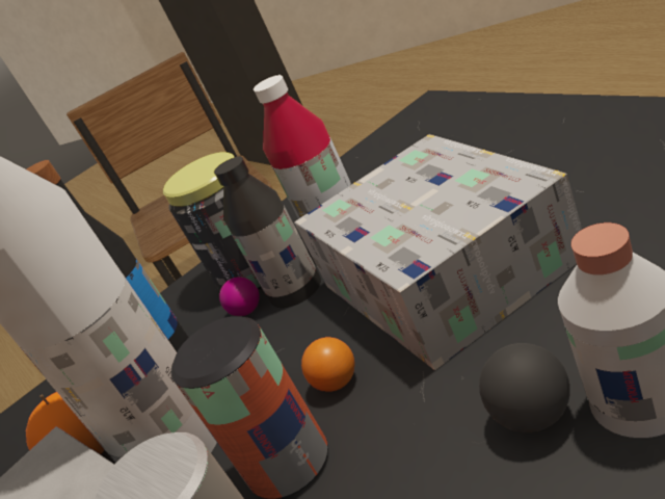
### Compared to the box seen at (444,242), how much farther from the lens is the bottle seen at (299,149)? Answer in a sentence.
The bottle seen at (299,149) is farther by 14.5 centimeters.

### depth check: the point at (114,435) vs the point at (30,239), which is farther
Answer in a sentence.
The point at (114,435) sits farther back.

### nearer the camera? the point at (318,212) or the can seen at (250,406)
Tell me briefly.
The can seen at (250,406), it seems.

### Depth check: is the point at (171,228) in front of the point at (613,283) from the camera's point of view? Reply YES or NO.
NO

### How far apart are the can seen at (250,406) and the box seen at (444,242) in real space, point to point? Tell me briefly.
About 19.0 centimeters.

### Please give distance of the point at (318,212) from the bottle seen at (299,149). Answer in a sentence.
They're about 6.7 centimeters apart.

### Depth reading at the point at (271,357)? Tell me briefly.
About 47.1 centimeters from the camera.

